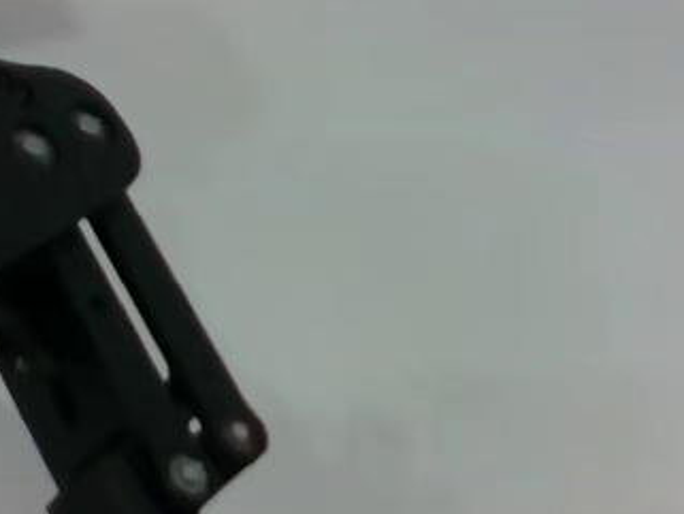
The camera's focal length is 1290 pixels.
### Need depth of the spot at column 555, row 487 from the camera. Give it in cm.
~35.3 centimeters

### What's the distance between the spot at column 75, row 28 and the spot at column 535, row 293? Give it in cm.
~15.6 centimeters

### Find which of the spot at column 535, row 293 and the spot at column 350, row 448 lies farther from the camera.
The spot at column 535, row 293

